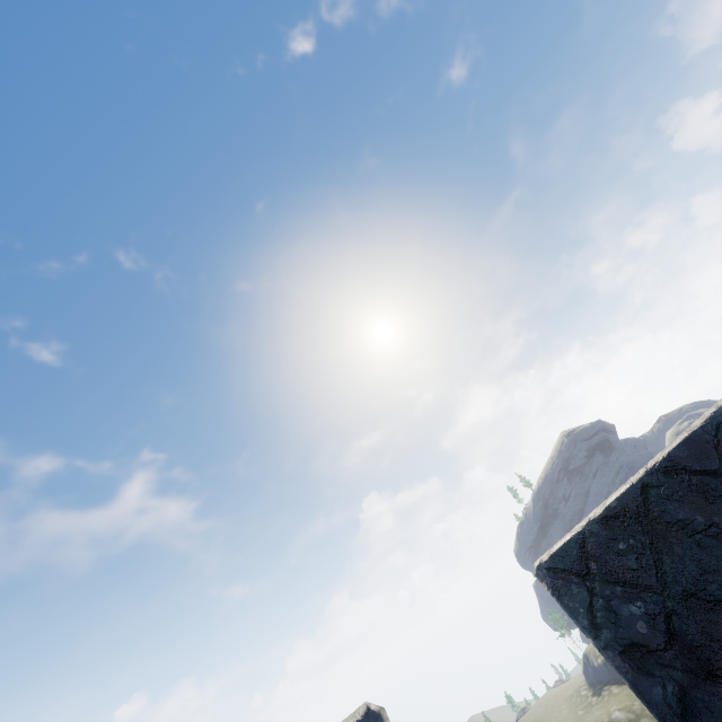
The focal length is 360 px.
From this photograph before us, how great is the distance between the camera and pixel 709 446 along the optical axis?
1.60m

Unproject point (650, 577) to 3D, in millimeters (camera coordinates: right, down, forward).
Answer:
(1275, 952, 1591)

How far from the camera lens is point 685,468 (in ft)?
5.32

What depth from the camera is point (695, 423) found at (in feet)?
5.48

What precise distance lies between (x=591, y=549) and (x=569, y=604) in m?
0.28

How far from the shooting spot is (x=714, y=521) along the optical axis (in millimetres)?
1524

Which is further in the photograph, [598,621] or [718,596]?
[598,621]

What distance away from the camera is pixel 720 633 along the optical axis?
1432mm

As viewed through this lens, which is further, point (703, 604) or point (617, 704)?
point (617, 704)

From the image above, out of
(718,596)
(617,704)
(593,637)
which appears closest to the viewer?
(718,596)

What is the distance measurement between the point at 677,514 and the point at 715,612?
0.36 meters

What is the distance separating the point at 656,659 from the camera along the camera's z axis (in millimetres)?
1513

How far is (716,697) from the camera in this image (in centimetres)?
139

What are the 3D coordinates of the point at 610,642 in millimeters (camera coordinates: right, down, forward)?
(1111, 1252, 1605)

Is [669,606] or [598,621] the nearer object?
[669,606]

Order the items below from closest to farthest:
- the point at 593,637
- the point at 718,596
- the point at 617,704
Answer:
the point at 718,596
the point at 593,637
the point at 617,704

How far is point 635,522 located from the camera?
65.7 inches

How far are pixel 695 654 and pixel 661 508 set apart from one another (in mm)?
548

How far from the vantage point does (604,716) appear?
242ft

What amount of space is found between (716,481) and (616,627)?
2.56ft

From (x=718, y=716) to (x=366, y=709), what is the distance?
1.38 m

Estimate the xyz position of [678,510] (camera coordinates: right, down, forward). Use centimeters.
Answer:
(140, 66, 160)

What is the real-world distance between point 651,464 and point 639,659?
0.83 metres
